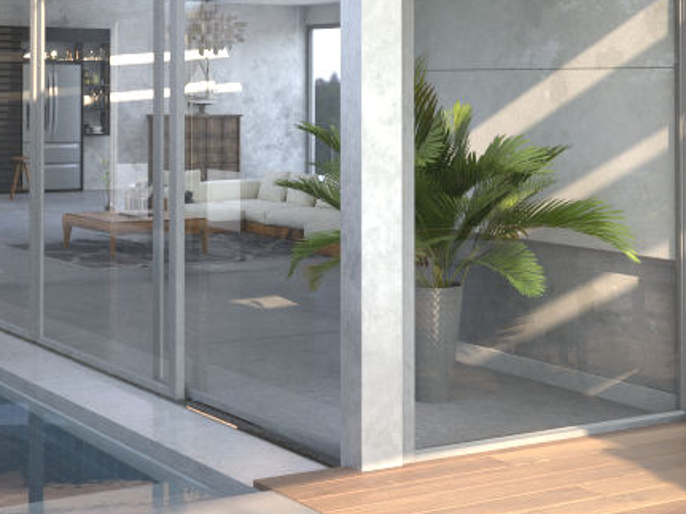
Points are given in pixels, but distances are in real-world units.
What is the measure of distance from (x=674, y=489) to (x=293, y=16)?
2.55 metres

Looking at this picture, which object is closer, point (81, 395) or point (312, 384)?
point (312, 384)

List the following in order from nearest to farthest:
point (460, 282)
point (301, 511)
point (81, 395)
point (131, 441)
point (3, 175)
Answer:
point (301, 511), point (460, 282), point (131, 441), point (81, 395), point (3, 175)

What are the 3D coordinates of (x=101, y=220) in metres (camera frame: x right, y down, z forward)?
(-1.36, -0.20, 7.90)

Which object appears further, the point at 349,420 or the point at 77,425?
the point at 77,425

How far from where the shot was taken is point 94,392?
7.44 metres

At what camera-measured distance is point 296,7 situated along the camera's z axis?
248 inches

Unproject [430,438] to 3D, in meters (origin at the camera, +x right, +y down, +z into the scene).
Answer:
(0.37, 0.77, 6.24)

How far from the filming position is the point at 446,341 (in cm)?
624

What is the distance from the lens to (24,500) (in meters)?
5.72

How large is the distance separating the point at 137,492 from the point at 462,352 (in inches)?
60.2

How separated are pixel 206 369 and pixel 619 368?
201 centimetres

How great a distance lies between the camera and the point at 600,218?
671 cm

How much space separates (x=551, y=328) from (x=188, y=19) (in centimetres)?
236

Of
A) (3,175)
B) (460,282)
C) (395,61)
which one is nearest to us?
(395,61)

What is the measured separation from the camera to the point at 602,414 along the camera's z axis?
22.3 feet

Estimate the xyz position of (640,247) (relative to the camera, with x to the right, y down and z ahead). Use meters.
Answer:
(1.40, -0.05, 6.87)

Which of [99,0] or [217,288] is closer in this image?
[217,288]

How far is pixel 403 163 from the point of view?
5970mm

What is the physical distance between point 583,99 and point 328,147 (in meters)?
1.26

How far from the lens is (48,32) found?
839cm

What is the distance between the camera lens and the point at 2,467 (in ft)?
20.3

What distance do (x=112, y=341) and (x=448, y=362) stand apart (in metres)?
2.36
